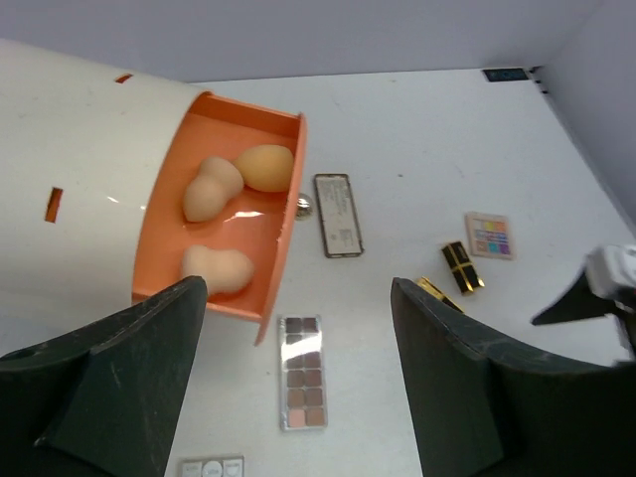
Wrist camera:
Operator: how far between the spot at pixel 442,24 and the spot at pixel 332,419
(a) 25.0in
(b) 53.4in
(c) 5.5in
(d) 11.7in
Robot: a
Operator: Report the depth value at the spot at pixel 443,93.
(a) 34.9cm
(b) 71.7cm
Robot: b
